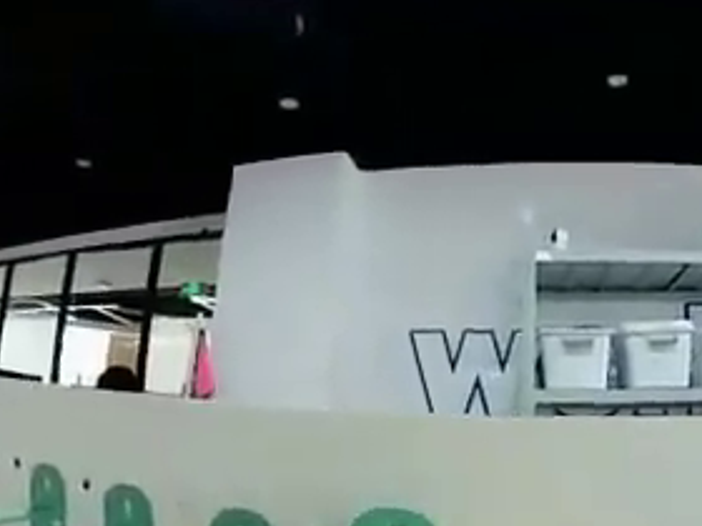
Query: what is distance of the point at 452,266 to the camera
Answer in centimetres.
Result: 280
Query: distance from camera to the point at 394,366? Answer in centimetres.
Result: 273
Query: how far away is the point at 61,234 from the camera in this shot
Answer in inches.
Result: 175
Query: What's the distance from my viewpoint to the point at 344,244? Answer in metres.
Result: 2.88
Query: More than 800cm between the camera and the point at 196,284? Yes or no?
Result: no
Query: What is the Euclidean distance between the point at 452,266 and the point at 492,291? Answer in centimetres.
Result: 26
